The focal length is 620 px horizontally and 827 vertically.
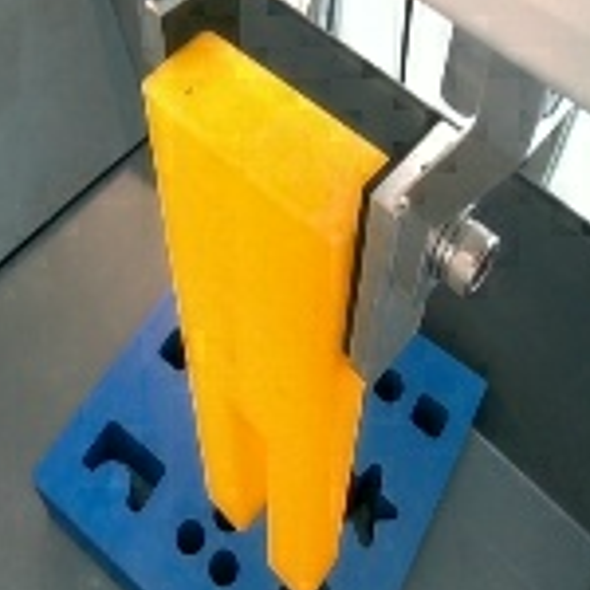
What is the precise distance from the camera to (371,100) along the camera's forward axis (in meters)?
0.463

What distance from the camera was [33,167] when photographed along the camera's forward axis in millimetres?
549

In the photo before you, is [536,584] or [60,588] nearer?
[60,588]

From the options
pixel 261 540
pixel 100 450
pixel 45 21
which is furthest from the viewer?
pixel 45 21

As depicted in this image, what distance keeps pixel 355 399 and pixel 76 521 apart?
0.282 metres

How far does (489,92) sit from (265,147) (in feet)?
0.142

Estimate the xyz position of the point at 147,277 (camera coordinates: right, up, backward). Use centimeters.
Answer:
(-13.0, 1.1, -53.5)

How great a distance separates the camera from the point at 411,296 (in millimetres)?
121

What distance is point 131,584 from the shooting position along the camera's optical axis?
37.1 centimetres

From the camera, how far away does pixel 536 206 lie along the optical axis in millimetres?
409

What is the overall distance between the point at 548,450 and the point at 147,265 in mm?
345

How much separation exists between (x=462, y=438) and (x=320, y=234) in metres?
0.339

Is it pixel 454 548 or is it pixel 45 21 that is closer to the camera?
pixel 454 548

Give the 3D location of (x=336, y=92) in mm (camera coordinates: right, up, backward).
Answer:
(31, 114, -479)

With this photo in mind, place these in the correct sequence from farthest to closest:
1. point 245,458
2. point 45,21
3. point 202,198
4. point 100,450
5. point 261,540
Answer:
1. point 45,21
2. point 100,450
3. point 261,540
4. point 245,458
5. point 202,198

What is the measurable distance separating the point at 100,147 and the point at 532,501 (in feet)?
1.457

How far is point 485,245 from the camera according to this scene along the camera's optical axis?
0.360ft

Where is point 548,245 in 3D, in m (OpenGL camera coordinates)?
(0.164, 0.023, -0.412)

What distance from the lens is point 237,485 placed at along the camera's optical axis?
21.8 centimetres

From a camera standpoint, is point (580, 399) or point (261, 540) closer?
point (261, 540)

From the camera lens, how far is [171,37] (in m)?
0.136

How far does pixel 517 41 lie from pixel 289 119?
0.059m

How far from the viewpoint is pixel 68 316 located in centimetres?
51.0
